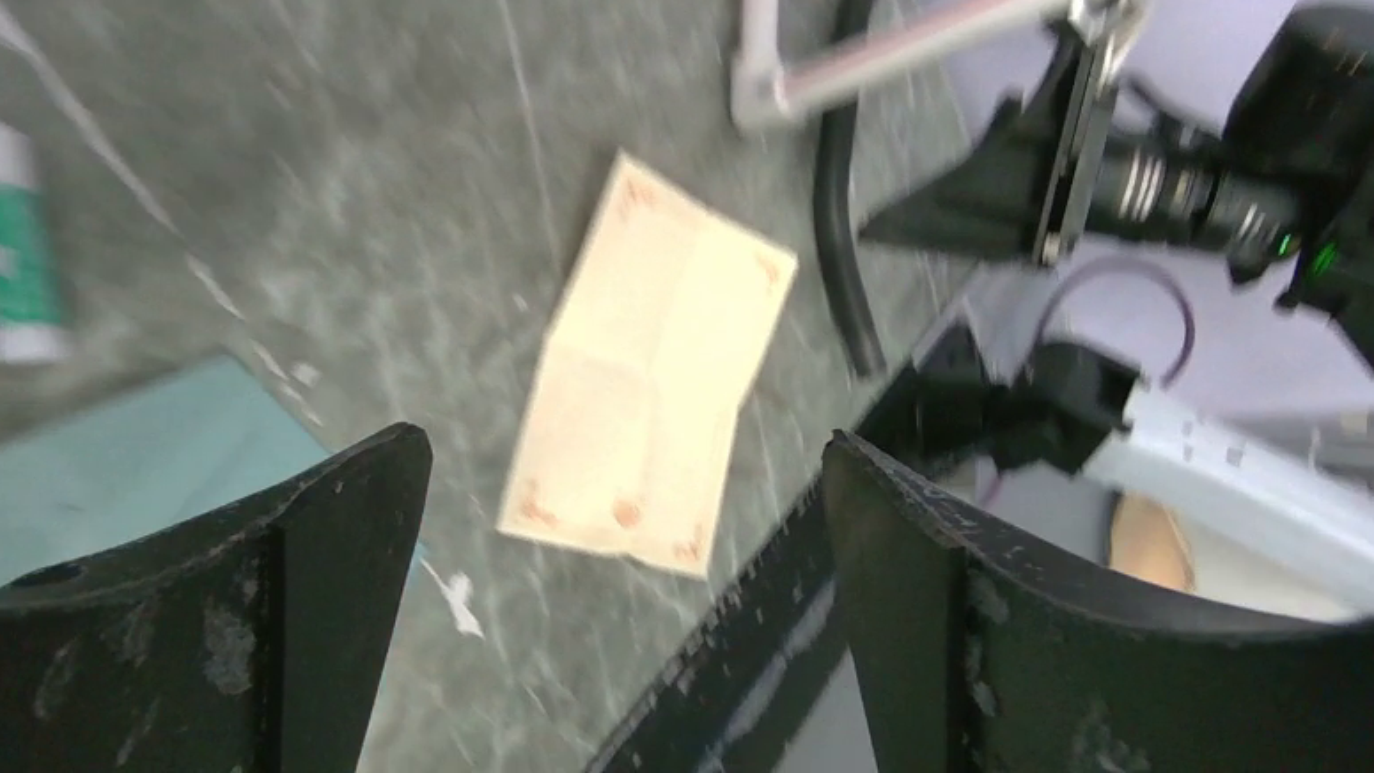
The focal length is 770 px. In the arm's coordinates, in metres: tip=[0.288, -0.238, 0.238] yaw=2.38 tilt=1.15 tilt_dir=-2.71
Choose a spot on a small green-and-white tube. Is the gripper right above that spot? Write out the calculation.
Small green-and-white tube: pixel (0, 242)
Spot straight below the gripper: (300, 442)
Offset right in the picture ≈ -0.104 m
Offset up in the picture ≈ 0.065 m
Picture right, in the arm's axes = (cos(yaw), sin(yaw)) = (cos(2.38), sin(2.38)) = (-0.724, 0.690)
Picture up, in the arm's axes = (-sin(yaw), cos(yaw)) = (-0.690, -0.724)
Move = offset right · picture right + offset up · picture up = -0.104 · (-0.724, 0.690) + 0.065 · (-0.690, -0.724) = (0.030, -0.119) m
New position = tip + move = (0.288, -0.238) + (0.030, -0.119) = (0.318, -0.357) m
Distance to move = √(0.030² + (-0.119)²) = 0.123 m
Lined up (within 0.02 m)? 0.123 ≥ 0.02, so no
